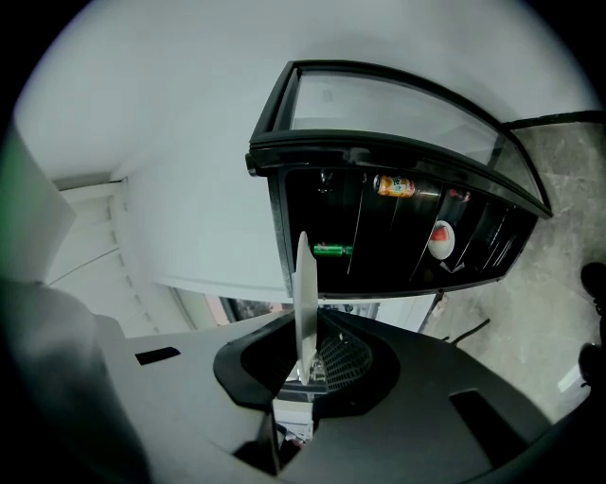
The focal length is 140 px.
the green can at (330,250) further than 20 cm from cam yes
the depth at the orange can at (396,184) (cm)? No need to be exact. 34 cm
distance from the orange can at (396,184) to the surface at (433,249) (cm)? No need to be exact. 34 cm
